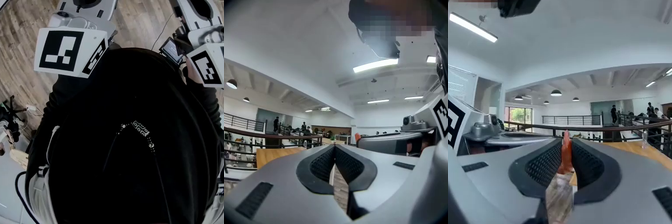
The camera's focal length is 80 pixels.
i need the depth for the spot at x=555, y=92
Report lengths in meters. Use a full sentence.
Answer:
The camera's distance to the spot at x=555, y=92 comes out to 3.55 m.
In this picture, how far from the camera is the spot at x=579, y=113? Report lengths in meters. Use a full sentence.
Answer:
In this image, the depth of the spot at x=579, y=113 is roughly 6.71 m.
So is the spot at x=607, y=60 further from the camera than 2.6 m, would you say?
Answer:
no
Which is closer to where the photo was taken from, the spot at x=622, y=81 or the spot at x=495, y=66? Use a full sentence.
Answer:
Of the two, the spot at x=622, y=81 and the spot at x=495, y=66, the one nearest the camera is the spot at x=495, y=66.
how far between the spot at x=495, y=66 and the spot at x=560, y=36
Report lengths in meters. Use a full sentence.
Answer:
The vector from the spot at x=495, y=66 to the spot at x=560, y=36 has a length of 2.28 m.
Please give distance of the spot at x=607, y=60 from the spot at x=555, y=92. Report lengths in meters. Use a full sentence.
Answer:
Taking depth into account, the spot at x=607, y=60 and the spot at x=555, y=92 are 2.53 m apart.
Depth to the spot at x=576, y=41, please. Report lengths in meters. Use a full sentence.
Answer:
The range from the camera to the spot at x=576, y=41 is 1.56 m.
